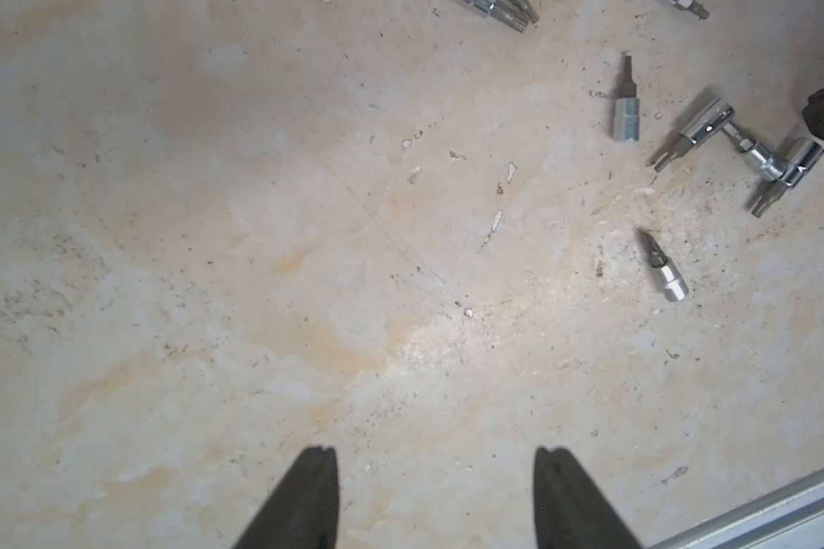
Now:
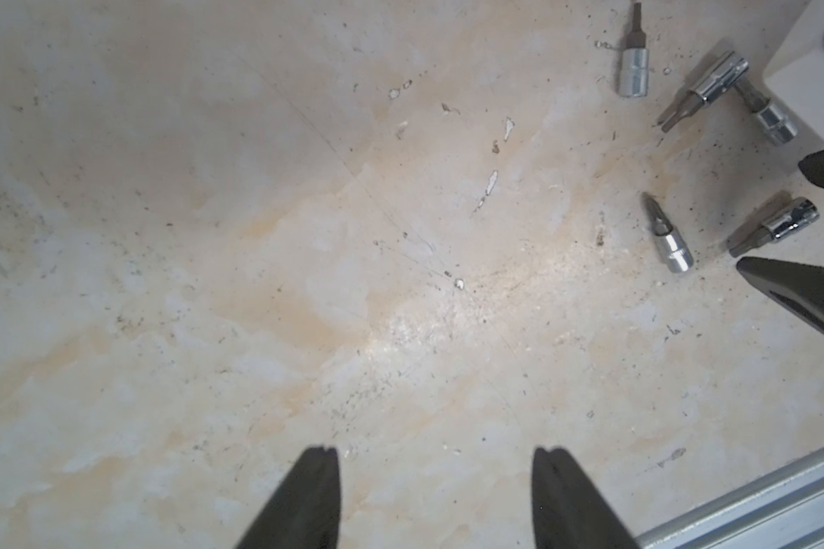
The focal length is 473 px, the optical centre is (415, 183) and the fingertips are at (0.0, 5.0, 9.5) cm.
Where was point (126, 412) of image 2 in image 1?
[172, 428]
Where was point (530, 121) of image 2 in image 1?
[531, 164]
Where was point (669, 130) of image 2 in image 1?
[662, 169]
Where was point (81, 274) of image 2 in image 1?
[134, 307]
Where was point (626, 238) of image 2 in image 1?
[624, 270]
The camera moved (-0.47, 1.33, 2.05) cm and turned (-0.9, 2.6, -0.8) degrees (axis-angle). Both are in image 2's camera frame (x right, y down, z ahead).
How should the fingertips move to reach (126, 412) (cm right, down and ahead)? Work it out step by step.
Same point in image 1: (172, 428)
Lens distortion: small
Corrected for the turn = (172, 428) rotated by (0.9, -2.6, 0.8) degrees = (143, 421)
Parallax in x = 143 - 126 = 17 px
Pixels from centre = 143 - 415 = -272 px
Depth = (focal length * move right - pixels from centre * move ahead) / parallax = (473 * (-0.47) - (-272) * 2.05) / 17 = (-222.31 - (-557.6)) / 17 = 335.29 / 17 = 19.7 cm
Right of the camera ≈ -12.1 cm
Down from the camera ≈ 9.0 cm
From the fingertips = (right, down, depth) - fingertips = (-12.1, 9.0, 19.7) - (0.0, 5.0, 9.5) = (-12.1, 4.0, 10.2) cm
Between the fingers? no
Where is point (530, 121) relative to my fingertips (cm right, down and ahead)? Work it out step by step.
Same point in image 1: (531, 164)
Lens distortion: small
Corrected for the turn = (531, 164) rotated by (0.9, -2.6, 0.8) degrees = (509, 158)
Parallax in y = 158 - 121 = 37 px
Pixels from centre = 158 - 183 = -25 px
Depth = (focal length * move down - pixels from centre * move ahead) / parallax = (473 * 1.33 - (-25) * 2.05) / 37 = (629.09 - (-51.25)) / 37 = 680.34 / 37 = 18.4 cm
Right of the camera = (x - centre x) * depth / focal length = (530 - 415) * 18.4 / 473 = 4.5 cm
Down from the camera = (y - centre y) * depth / focal length = (121 - 183) * 18.4 / 473 = -2.4 cm
From the fingertips = (right, down, depth) - fingertips = (4.5, -2.4, 18.4) - (0.0, 5.0, 9.5) = (4.5, -7.4, 8.9) cm
Between the fingers? no
